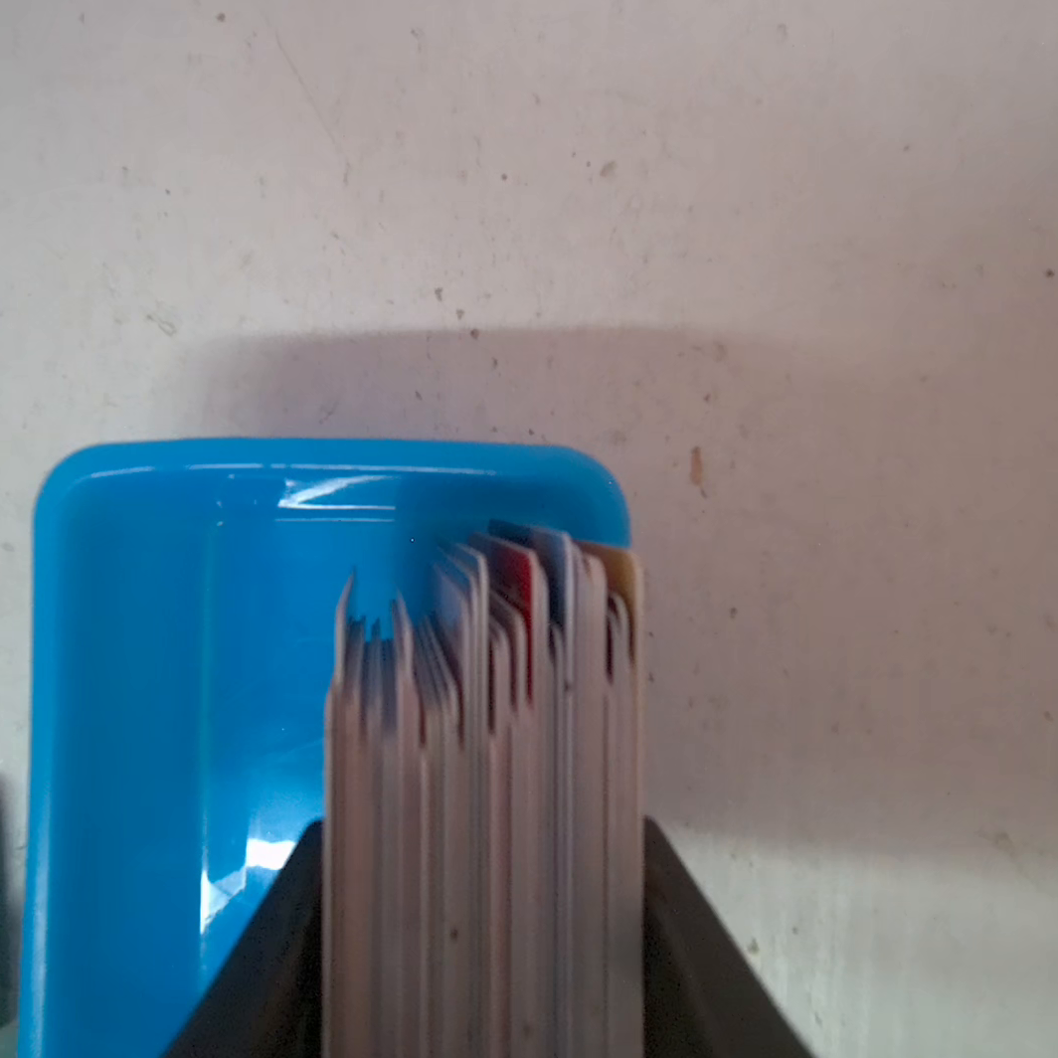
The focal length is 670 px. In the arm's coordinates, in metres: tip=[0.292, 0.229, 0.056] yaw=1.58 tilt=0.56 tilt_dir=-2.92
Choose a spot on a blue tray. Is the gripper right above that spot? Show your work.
Blue tray: at (203, 544)
Going straight down, the gripper lands at: (457, 859)
Offset right in the image ≈ -0.051 m
Offset up in the image ≈ 0.041 m
Image right, in the arm's axes = (cos(yaw), sin(yaw)) = (cos(1.58), sin(1.58)) = (-0.009, 1.000)
Image up, in the arm's axes = (-sin(yaw), cos(yaw)) = (-1.000, -0.009)
Move = offset right × image right + offset up × image up = -0.051 × (-0.009, 1.000) + 0.041 × (-1.000, -0.009) = (-0.041, -0.051) m
Goal = tip + move = (0.292, 0.229) + (-0.041, -0.051) = (0.251, 0.178) m
Length of the move = √((-0.041)² + (-0.051)²) = 0.065 m
Lined up (within 0.02 m)? 0.065 ≥ 0.02, so no
